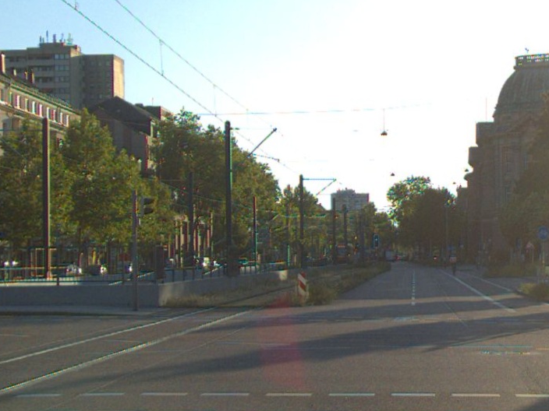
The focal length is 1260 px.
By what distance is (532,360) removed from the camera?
60.4 ft

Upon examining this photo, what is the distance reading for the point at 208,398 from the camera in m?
14.1

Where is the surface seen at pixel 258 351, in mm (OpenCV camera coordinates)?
(-252, 2284, 20911)

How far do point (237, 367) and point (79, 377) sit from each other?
213 centimetres

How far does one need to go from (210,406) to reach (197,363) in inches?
218

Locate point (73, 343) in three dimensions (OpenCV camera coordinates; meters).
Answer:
(-3.72, 2.49, 24.39)

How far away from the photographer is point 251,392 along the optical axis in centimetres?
1461

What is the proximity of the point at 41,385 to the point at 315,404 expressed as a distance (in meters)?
4.29

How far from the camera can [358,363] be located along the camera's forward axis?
1839cm

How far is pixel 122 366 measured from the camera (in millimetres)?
18595

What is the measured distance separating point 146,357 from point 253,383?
490cm

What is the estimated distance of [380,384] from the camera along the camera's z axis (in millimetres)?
15373

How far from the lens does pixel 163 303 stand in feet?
132

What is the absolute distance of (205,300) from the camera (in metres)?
42.5

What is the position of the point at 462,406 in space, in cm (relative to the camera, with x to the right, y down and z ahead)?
(193, 199, 1286)

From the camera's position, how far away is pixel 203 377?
16545 mm
